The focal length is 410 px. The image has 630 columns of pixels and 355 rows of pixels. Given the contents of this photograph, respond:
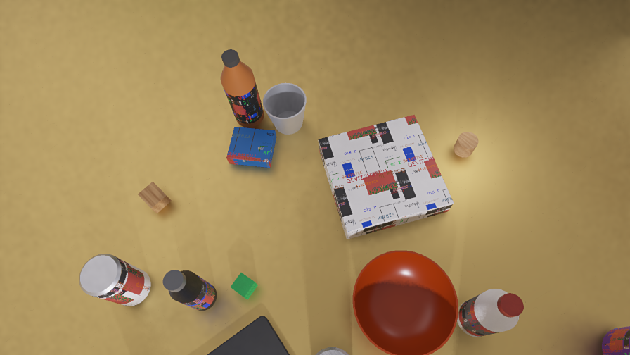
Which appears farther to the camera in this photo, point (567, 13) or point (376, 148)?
point (567, 13)

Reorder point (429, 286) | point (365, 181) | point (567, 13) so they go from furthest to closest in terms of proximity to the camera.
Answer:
point (567, 13) → point (365, 181) → point (429, 286)

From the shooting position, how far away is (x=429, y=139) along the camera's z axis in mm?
847

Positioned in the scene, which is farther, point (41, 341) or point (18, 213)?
point (18, 213)

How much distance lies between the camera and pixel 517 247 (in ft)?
2.443

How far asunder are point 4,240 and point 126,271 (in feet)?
1.092

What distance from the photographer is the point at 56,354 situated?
70.4 centimetres

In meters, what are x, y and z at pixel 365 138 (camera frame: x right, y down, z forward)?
(0.099, -0.076, 0.801)

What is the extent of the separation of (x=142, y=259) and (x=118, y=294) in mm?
119

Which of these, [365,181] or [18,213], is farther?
[18,213]

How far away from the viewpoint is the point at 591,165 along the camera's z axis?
0.806 meters

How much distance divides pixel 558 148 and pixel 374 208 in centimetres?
41.0

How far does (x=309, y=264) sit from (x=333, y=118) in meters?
0.318

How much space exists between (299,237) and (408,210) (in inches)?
8.24

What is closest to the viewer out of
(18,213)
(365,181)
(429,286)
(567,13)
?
(429,286)

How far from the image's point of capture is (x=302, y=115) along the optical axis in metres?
0.827

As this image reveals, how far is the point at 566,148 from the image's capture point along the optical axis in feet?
2.705

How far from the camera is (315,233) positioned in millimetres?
774

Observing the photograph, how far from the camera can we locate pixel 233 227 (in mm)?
786

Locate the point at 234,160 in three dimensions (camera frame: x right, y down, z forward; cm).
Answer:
(-16.3, -3.3, 82.8)

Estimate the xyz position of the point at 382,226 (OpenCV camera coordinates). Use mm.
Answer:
(123, 90, 750)

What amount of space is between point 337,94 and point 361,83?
60 mm

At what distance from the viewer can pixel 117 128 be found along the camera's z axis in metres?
0.895
